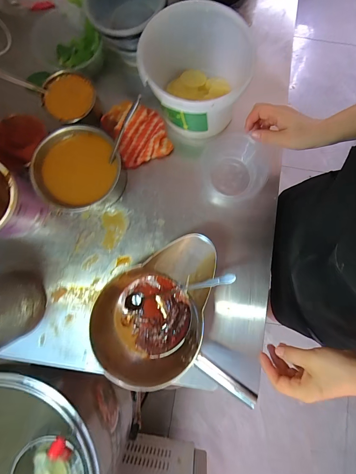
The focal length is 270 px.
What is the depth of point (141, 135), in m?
0.62
